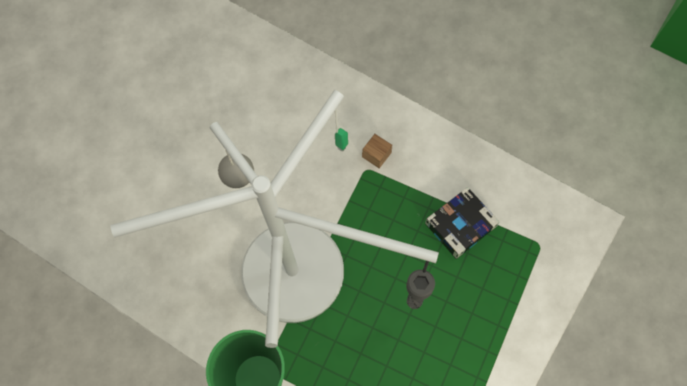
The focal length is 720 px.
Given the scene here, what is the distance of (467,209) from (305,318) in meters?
0.279

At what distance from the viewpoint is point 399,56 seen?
6.400 feet

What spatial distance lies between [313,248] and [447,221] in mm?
196

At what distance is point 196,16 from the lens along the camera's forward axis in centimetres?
118.8

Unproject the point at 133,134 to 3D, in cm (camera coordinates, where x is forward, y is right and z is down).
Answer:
(111.6, -32.7, -9.1)

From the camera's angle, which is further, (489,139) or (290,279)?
(489,139)

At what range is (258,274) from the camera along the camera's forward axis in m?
1.020

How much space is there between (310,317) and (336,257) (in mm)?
93

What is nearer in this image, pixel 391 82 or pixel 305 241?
pixel 305 241

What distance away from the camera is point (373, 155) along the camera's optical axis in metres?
1.060

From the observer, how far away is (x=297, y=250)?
1031mm

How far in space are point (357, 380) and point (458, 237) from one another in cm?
24.5

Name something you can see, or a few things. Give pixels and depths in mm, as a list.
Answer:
- ball [232, 173]: 834 mm
- plug [341, 139]: 819 mm
- bolt [419, 288]: 805 mm
- cube [376, 151]: 1062 mm

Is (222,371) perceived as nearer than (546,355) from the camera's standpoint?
Yes

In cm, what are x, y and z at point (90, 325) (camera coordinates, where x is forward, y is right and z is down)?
(171.5, -60.5, 31.7)

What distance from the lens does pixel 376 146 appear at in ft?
3.492

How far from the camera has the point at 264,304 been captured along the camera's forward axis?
1005mm

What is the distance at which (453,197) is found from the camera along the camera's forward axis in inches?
40.97
